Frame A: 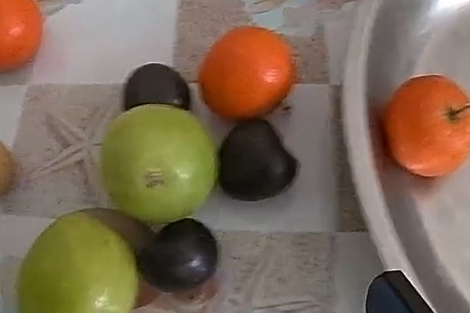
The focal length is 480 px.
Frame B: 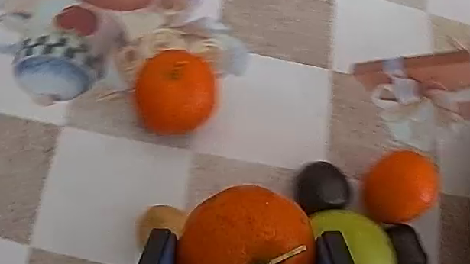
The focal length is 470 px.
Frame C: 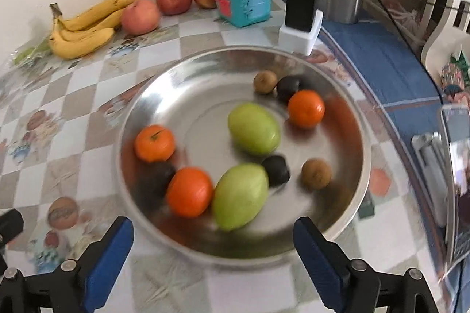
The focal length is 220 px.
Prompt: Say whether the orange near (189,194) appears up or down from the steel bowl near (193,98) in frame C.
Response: down

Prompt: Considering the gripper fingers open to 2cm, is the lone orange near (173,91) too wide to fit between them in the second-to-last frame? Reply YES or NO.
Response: YES

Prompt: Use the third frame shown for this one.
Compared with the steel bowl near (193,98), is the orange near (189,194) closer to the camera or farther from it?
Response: closer

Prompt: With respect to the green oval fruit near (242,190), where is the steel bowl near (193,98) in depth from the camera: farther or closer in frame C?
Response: farther

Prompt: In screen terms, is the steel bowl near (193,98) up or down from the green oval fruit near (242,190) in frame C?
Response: up

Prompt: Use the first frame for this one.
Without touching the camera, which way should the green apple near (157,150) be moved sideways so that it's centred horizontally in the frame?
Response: right

